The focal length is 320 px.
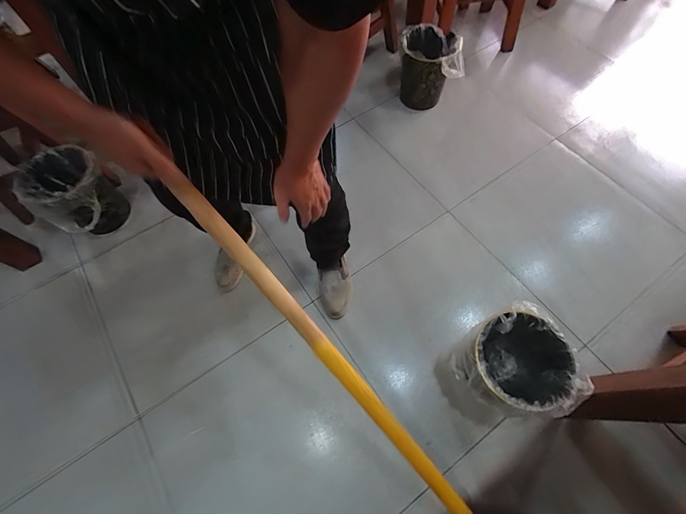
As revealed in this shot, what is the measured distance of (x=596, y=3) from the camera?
1.942m

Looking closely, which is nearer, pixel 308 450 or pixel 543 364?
pixel 543 364

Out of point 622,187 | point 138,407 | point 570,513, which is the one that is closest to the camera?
point 570,513

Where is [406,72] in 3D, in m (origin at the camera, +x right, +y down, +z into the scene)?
(0.264, -0.767, 1.336)

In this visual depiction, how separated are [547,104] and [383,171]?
38.96 inches

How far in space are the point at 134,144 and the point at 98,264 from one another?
3.061ft

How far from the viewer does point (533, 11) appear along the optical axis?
5.764 feet

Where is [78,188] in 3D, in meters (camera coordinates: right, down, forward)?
(-0.829, -0.216, 1.005)

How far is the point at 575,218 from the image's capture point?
4.026 ft

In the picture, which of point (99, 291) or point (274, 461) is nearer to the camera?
point (274, 461)

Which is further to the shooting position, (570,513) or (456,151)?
(456,151)

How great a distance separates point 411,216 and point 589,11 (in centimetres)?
190.6

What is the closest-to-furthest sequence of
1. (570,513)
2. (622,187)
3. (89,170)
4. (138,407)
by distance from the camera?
(570,513)
(138,407)
(89,170)
(622,187)

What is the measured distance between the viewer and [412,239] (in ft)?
3.696

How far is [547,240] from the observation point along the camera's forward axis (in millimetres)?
1232

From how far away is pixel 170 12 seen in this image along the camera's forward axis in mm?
427

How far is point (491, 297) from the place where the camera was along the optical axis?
1.047 m

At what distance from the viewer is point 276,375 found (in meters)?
1.012

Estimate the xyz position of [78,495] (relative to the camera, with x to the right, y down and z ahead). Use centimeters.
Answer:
(-104.5, 94.3, 126.8)

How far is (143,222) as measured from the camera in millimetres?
1290

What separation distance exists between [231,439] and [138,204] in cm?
98.5

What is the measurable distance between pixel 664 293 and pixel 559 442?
2.342 ft

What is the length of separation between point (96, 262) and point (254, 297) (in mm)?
593
